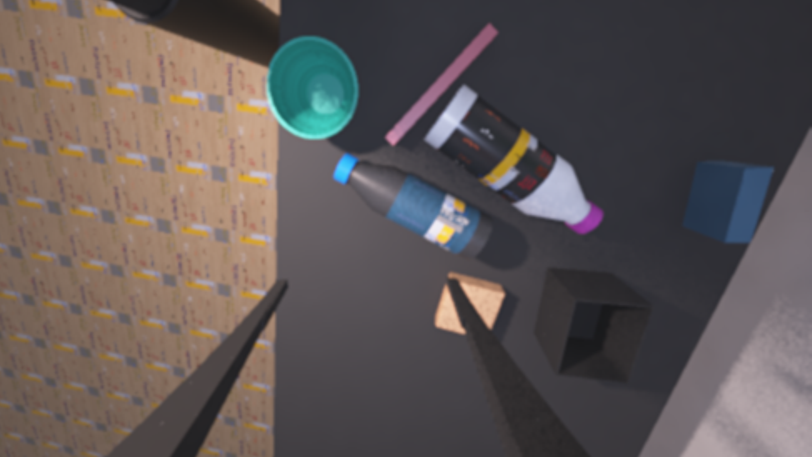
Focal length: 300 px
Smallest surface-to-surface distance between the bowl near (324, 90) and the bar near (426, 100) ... 4.1 centimeters
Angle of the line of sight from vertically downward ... 19°
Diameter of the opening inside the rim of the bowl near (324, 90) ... 8.2 centimeters
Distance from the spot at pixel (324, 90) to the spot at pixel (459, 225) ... 19.7 centimeters
